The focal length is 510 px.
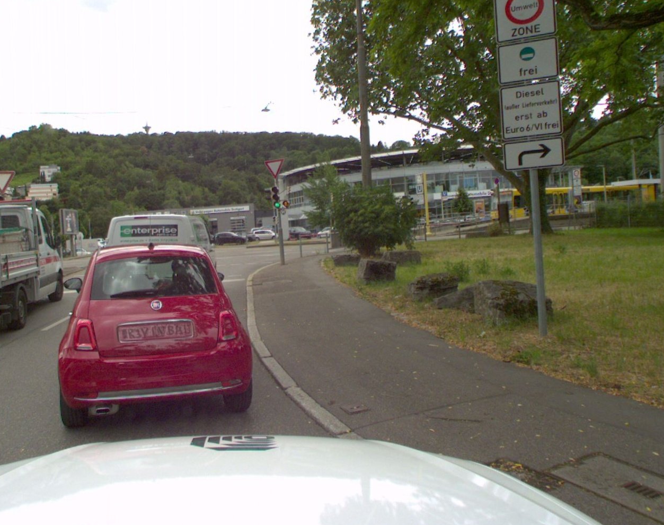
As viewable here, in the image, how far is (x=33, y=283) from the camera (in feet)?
30.9

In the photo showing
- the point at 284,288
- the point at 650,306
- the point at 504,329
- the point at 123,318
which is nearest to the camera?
the point at 123,318

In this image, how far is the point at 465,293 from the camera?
8.51 m

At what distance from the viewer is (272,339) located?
7.03m

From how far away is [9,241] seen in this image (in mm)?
8469

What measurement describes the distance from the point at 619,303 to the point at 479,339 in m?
2.49

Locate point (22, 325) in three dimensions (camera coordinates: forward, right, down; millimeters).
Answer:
(8003, -5330, 1091)

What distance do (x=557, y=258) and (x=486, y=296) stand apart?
8.28 meters

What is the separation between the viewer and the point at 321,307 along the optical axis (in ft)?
30.7

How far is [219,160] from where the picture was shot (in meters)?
35.5

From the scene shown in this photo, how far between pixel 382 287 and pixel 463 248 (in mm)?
10101

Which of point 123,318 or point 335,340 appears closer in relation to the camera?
point 123,318

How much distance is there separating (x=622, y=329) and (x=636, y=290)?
2.98 meters

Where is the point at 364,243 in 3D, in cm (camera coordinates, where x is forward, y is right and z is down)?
(1917, 96, -68)

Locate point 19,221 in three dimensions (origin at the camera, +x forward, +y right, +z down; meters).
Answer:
(9.26, -6.27, -0.80)

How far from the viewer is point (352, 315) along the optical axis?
8623mm

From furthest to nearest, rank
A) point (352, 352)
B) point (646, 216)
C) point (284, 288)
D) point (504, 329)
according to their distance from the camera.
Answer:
point (646, 216) → point (284, 288) → point (504, 329) → point (352, 352)

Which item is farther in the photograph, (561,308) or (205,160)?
(205,160)

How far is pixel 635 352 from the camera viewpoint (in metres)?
5.65

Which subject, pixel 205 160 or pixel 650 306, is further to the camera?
pixel 205 160

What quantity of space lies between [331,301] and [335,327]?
7.48ft

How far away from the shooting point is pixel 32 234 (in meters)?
9.36

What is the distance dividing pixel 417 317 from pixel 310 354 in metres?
2.63
